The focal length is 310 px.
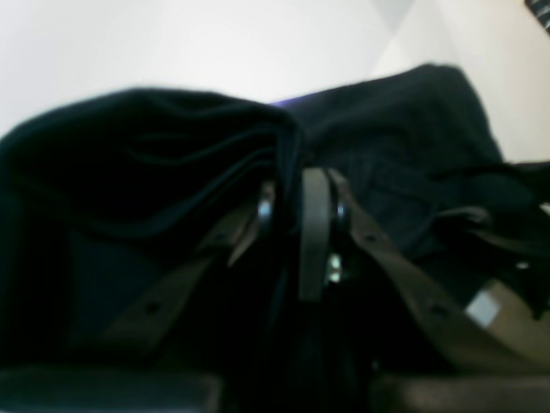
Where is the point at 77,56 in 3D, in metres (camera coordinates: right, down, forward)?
(-0.119, -0.091, 0.197)

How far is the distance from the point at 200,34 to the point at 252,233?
0.209 meters

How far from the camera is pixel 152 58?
21.7 cm

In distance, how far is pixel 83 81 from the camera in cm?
19.3

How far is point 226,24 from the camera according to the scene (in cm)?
25.3

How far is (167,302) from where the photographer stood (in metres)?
0.063

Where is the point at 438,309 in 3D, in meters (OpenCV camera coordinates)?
(0.033, 0.021, 0.060)

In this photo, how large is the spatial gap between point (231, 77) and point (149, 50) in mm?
57

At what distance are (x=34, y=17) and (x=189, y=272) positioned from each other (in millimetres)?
216

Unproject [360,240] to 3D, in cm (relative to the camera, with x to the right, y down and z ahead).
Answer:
(2.4, 0.9, 8.4)

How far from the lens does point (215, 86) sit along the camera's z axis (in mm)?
231

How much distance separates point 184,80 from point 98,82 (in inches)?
2.05

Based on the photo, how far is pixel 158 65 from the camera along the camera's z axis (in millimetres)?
217

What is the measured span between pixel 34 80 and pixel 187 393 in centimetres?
21.3

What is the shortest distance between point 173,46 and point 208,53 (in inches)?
0.95

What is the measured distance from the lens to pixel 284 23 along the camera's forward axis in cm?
28.6

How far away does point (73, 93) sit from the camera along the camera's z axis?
0.621 feet

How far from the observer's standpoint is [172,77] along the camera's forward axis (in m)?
0.218
